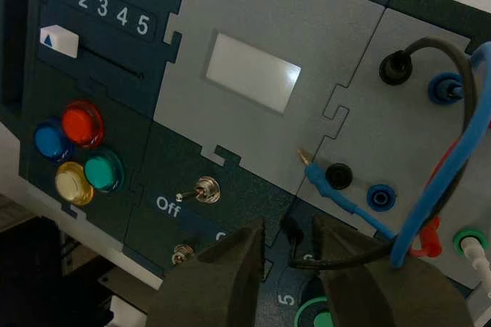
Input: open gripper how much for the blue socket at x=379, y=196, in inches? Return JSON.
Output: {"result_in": 0.5}
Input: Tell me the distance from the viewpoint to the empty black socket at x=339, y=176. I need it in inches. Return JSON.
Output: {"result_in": 6.2}
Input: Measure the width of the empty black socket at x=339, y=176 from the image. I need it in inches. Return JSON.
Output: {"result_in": 0.6}
